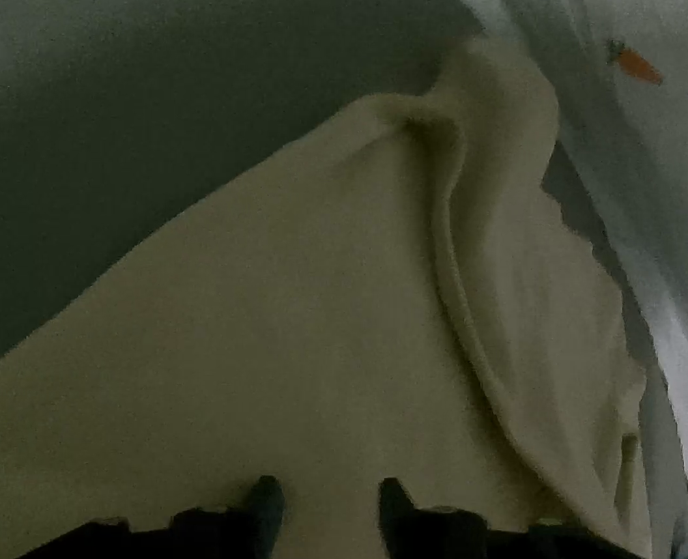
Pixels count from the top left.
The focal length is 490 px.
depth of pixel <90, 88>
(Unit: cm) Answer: 19.3 cm from the camera.
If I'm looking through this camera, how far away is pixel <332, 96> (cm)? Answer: Roughly 30.1 cm.
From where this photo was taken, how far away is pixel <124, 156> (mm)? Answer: Approximately 196 mm.
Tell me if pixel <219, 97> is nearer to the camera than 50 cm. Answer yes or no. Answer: yes
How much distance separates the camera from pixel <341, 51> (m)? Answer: Maybe 0.325 m.
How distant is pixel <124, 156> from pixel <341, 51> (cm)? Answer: ~19.3 cm
